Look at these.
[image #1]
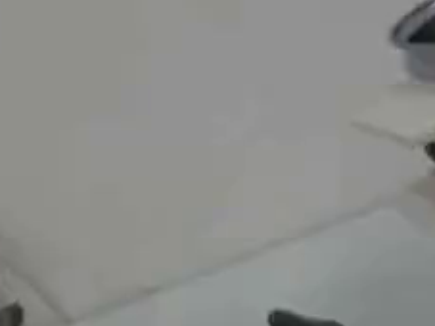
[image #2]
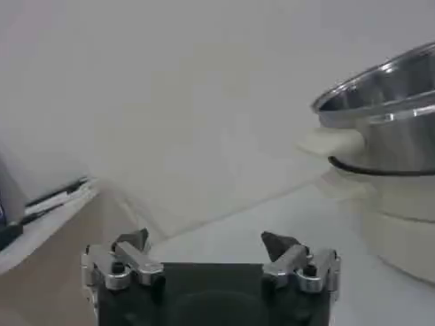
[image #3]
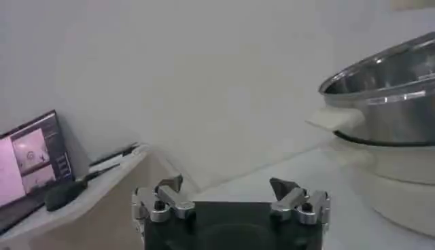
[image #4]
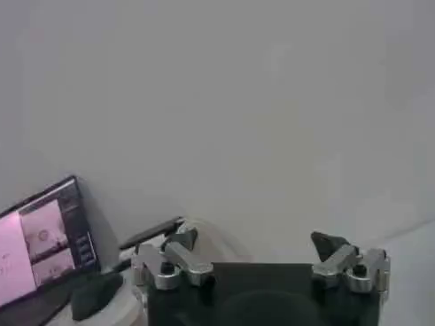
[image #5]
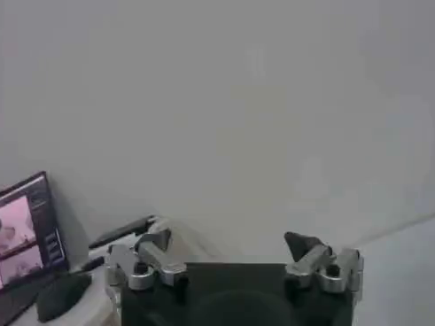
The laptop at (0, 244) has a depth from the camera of 74 cm.
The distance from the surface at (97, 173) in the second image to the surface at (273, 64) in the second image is 51 cm.
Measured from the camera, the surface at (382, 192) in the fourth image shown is 60 cm away.
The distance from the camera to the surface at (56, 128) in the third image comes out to 75 cm.
